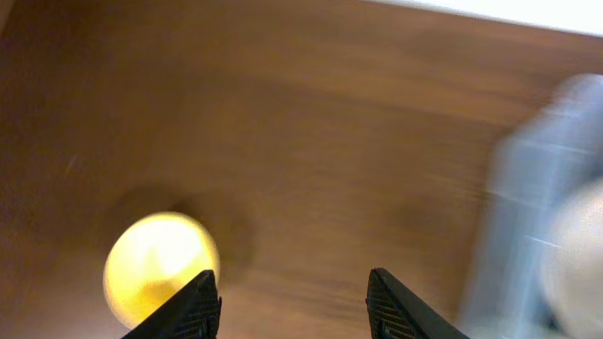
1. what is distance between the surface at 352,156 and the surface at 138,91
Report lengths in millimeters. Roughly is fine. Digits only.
302
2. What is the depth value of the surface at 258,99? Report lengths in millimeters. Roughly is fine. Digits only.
428
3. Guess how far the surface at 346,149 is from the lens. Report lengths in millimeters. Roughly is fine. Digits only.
412
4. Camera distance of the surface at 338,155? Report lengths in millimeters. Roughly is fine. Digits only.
411
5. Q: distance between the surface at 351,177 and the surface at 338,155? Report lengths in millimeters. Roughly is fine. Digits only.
33
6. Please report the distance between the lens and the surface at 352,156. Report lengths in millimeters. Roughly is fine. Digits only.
410
